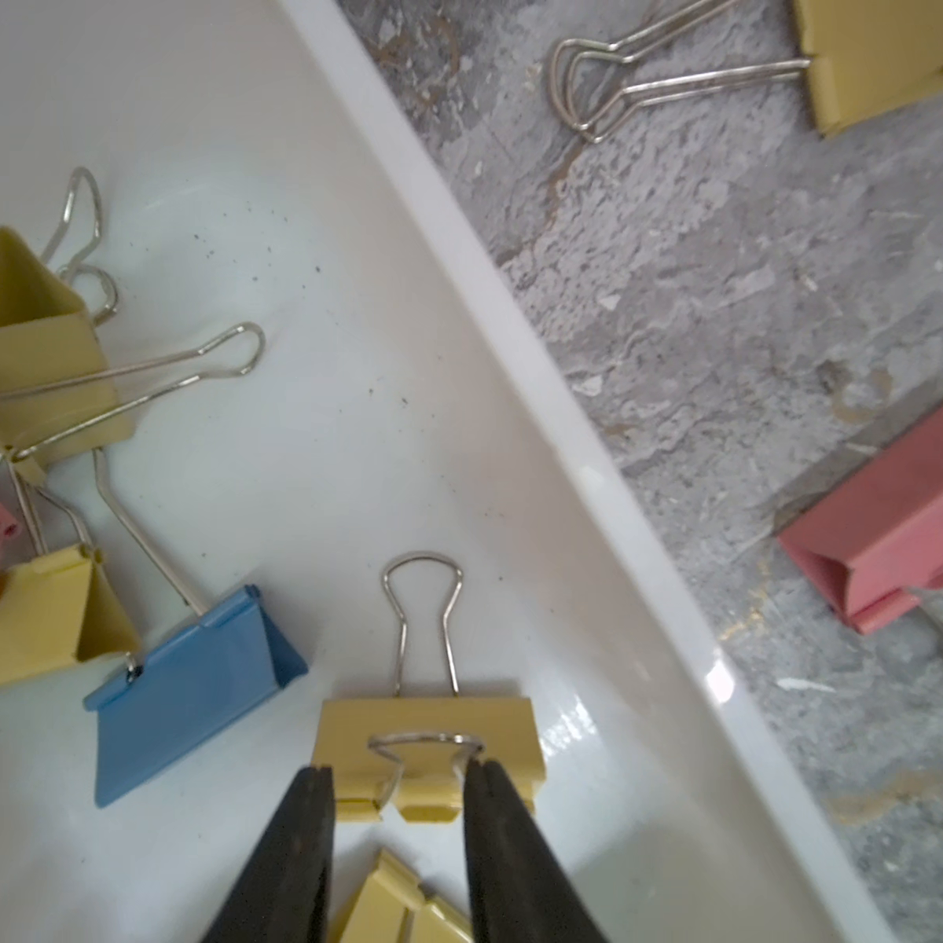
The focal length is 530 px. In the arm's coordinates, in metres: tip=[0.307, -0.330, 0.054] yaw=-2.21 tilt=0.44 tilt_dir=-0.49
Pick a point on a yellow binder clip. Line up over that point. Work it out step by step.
Yellow binder clip: pixel (383, 738)
Where the gripper would land: (407, 708)
Error right in the image ≈ -0.006 m
Error up in the image ≈ -0.004 m
Image right, in the arm's axes = (cos(yaw), sin(yaw)) = (cos(-2.21), sin(-2.21)) = (-0.597, -0.803)
Image up, in the arm's axes = (-sin(yaw), cos(yaw)) = (0.803, -0.597)
Move = error right * image right + error up * image up = -0.006 * (-0.597, -0.803) + (-0.004) * (0.803, -0.597) = (0.000, 0.007) m
New position = tip + move = (0.307, -0.330) + (0.000, 0.007) = (0.307, -0.323) m
Distance to move = sqrt(0.000^2 + 0.007^2) = 0.007 m
Lined up before moving (within 0.02 m)? 0.007 < 0.02, so yes
